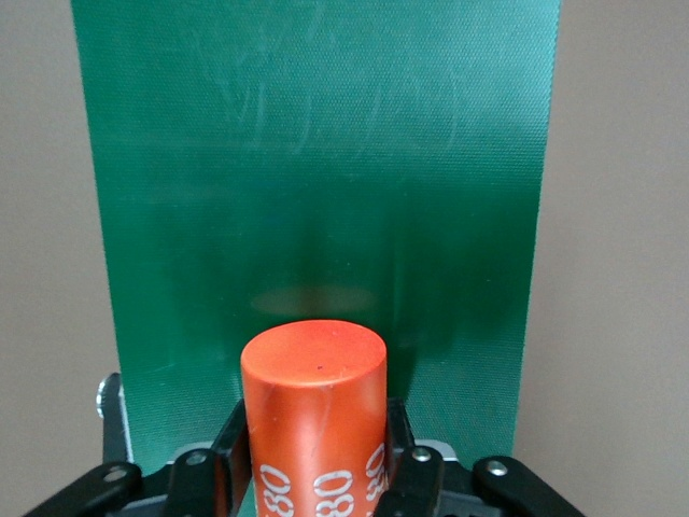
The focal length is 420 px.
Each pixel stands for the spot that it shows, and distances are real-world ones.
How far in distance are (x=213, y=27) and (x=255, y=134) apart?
3.3 centimetres

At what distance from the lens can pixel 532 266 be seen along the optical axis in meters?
0.146

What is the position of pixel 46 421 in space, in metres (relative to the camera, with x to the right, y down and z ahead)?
(-0.166, 0.087, 0.227)

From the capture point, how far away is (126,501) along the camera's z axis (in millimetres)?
102

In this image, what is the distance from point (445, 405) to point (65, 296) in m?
0.194

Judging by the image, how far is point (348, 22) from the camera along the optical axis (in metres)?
0.126

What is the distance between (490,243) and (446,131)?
0.134ft

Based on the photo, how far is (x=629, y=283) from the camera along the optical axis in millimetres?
232

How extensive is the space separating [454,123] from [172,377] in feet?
0.435

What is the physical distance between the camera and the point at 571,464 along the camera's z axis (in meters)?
0.257

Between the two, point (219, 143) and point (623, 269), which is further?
point (623, 269)

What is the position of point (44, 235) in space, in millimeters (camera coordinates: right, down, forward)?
(-151, -14, 205)

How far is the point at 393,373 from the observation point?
0.153 m

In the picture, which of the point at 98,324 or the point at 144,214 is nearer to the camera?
the point at 144,214

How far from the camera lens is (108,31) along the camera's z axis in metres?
0.123

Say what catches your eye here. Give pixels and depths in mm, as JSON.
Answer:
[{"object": "orange cylinder", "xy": [314, 415], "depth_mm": 110}]

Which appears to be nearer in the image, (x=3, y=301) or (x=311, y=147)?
(x=311, y=147)

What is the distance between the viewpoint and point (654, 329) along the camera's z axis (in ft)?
0.786
